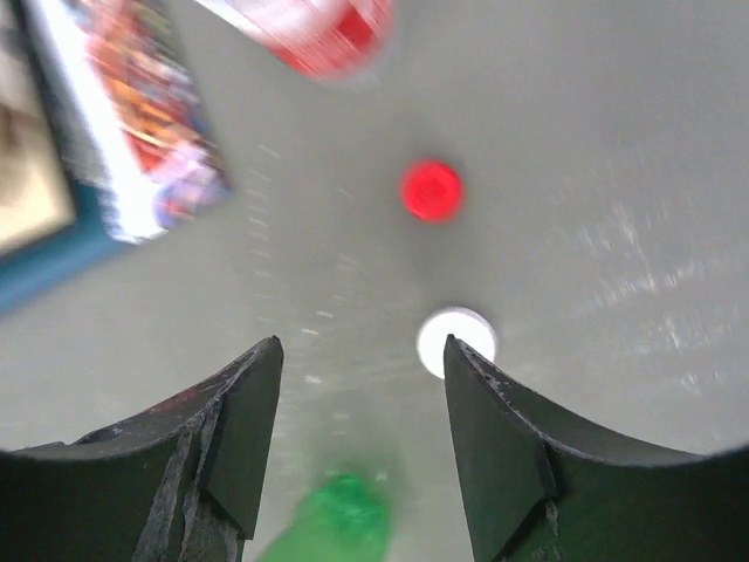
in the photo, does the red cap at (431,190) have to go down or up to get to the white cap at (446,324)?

Down.

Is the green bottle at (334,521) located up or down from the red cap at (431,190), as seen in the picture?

Down.

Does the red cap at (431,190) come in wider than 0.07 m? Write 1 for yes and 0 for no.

0

